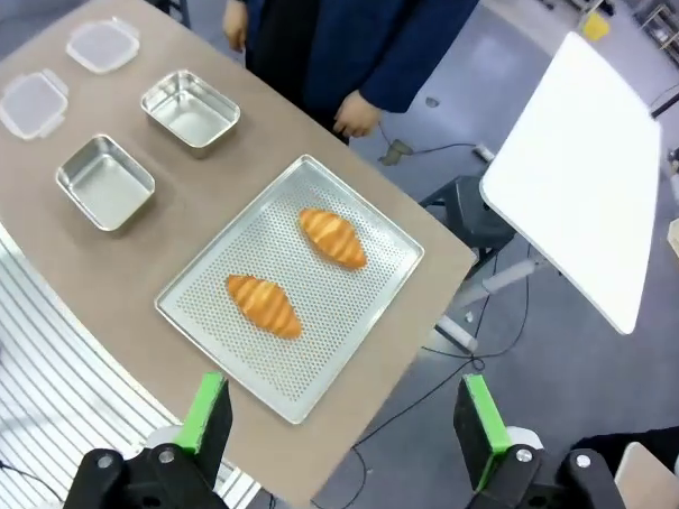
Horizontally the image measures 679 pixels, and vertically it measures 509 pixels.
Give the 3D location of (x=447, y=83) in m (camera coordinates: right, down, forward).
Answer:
(0.659, -1.057, 2.295)

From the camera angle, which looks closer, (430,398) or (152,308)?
(152,308)

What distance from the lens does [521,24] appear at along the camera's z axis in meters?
2.889

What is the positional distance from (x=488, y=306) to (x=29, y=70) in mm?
1964

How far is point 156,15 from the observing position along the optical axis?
830 millimetres

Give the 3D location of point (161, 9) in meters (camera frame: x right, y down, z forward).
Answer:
(-0.967, -1.328, 1.767)

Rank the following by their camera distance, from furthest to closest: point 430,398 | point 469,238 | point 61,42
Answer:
point 430,398, point 469,238, point 61,42

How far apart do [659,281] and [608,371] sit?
3.223 feet

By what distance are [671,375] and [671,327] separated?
0.349 m

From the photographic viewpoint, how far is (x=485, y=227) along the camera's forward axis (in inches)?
56.43

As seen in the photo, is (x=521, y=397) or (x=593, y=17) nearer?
(x=521, y=397)

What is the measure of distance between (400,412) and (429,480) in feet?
1.093

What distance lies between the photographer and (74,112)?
27.21 inches

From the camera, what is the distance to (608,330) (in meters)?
2.009

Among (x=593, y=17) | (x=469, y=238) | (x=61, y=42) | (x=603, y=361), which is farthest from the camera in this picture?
(x=593, y=17)

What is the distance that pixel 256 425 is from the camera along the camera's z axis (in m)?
0.599

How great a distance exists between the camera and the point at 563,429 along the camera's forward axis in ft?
5.619

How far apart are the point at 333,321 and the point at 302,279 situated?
9.0 cm

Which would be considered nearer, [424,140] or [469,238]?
[469,238]

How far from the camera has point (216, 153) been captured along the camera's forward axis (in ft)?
2.431

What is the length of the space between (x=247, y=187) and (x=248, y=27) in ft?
1.448

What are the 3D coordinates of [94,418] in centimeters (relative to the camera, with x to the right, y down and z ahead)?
(-47.5, 31.4, 64.0)

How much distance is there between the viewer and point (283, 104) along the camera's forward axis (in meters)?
0.818
